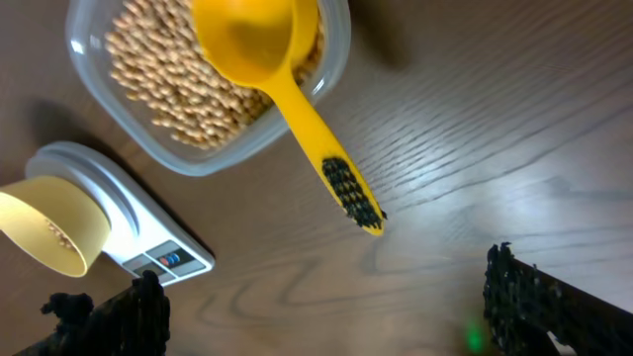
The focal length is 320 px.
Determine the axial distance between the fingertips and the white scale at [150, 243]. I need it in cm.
24.1 centimetres
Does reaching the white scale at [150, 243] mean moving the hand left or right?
left
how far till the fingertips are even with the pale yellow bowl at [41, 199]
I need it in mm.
187 millimetres
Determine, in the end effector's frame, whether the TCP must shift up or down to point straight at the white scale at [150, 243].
down
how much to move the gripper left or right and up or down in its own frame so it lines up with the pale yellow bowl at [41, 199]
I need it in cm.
25.5 centimetres left / 7.1 centimetres down
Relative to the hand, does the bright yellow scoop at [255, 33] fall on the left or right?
left
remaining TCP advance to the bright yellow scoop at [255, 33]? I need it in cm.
11.3 centimetres
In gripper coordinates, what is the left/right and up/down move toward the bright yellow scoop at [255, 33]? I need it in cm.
3.1 centimetres left / 7.0 centimetres up
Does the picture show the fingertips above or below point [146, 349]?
above
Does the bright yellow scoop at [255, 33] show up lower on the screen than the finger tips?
no
